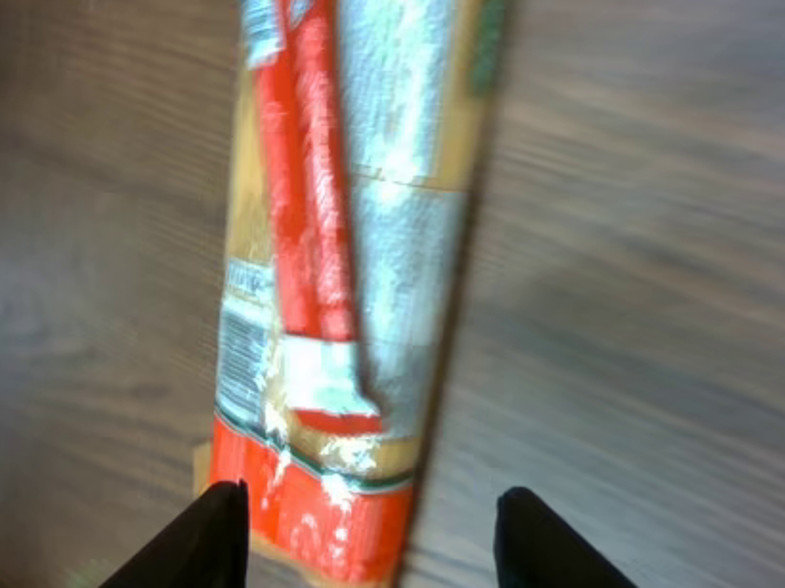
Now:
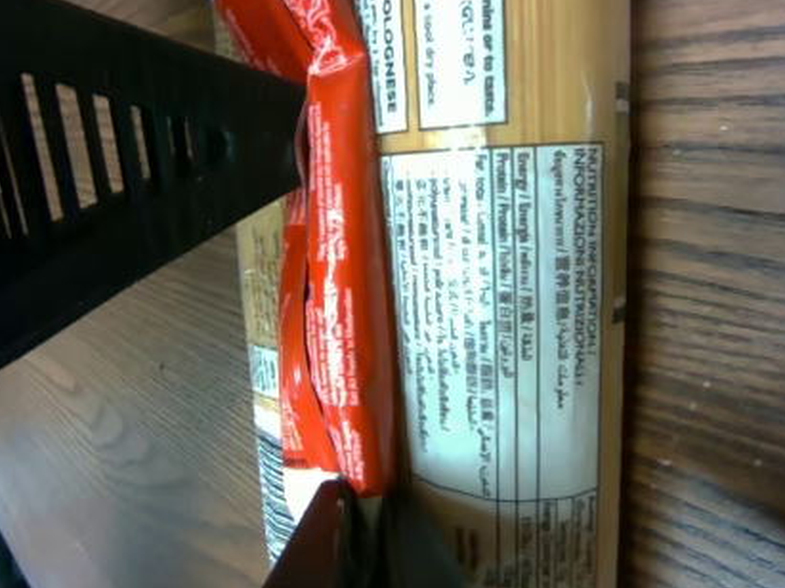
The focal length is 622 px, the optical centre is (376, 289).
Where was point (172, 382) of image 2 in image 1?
[84, 275]
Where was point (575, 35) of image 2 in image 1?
[461, 145]
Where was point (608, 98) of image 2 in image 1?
[468, 172]
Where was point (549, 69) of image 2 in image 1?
[449, 159]
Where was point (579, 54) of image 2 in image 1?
[461, 153]
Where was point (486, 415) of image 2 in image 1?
[397, 307]
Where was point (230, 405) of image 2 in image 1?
[152, 296]
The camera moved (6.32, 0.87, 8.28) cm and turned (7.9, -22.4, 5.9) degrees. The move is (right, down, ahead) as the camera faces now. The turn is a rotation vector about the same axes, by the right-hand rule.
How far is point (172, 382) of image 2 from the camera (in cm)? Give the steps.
In image 1: (84, 275)
Lens distortion: small
Corrected for the turn = (84, 275) rotated by (-7.9, 22.4, -5.9) degrees = (349, 375)
Shift in x = 349 - 172 = 177 px
Pixels from centre = 349 - 376 = -27 px
Depth = (focal length × move right - pixels from centre × move ahead) / shift = (622 × 6.32 - (-27) × 8.28) / 177 = (3931.04 - (-223.56)) / 177 = 4154.6 / 177 = 23.5 cm
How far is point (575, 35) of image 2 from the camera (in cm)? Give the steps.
In image 1: (461, 145)
Lens distortion: small
Corrected for the turn = (461, 145) rotated by (-7.9, 22.4, -5.9) degrees = (718, 198)
Shift in y = 198 - 35 = 163 px
Pixels from centre = 198 - 289 = -91 px
Depth = (focal length × move down - pixels from centre × move ahead) / shift = (622 × 0.87 - (-91) × 8.28) / 163 = (541.14 - (-753.48)) / 163 = 1294.62 / 163 = 7.9 cm
